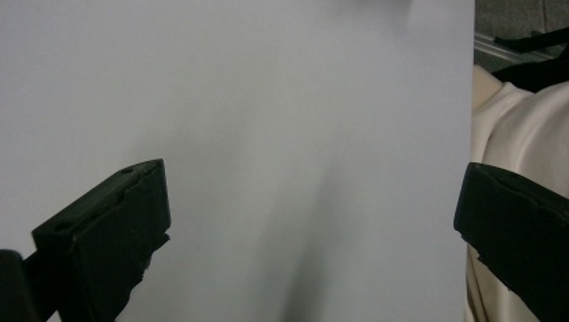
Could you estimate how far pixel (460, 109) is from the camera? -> around 21.8 cm
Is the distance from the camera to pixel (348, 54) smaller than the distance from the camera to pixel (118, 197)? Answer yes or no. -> no
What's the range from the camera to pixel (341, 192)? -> around 18.0 cm
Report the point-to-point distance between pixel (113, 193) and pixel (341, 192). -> around 13.5 cm
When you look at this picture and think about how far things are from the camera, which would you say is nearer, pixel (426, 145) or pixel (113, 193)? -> pixel (113, 193)
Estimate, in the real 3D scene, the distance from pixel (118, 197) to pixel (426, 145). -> around 19.2 cm
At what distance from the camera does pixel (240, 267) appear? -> around 15.5 cm
